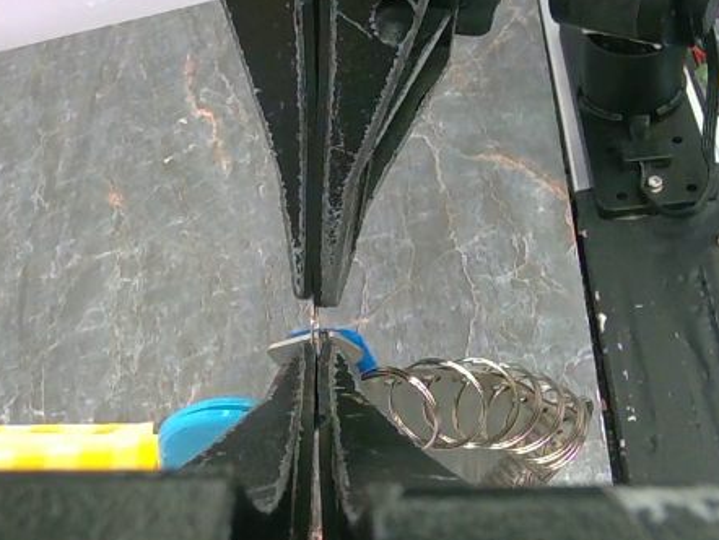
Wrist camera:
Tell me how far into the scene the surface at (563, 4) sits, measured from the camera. It's about 36.8 centimetres away.
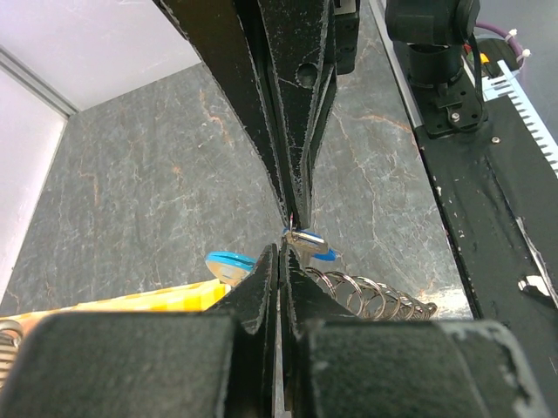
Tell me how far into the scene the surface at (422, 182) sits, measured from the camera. It's about 40.0 centimetres away.
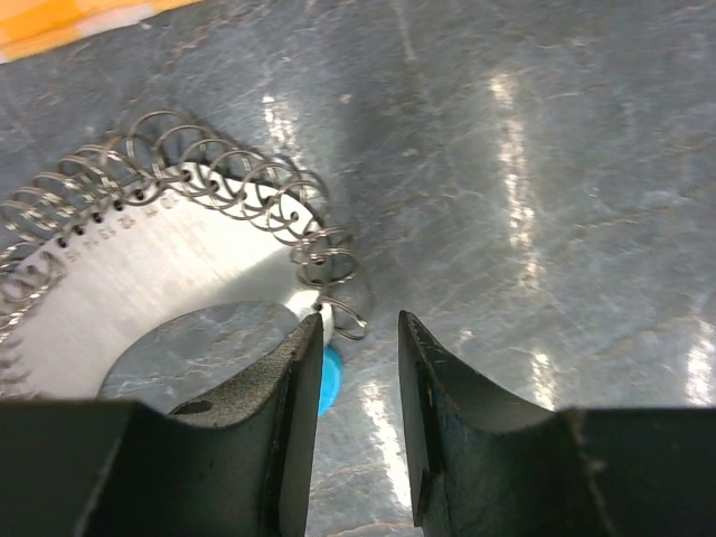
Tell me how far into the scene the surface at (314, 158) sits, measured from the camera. It's about 14.3 centimetres away.
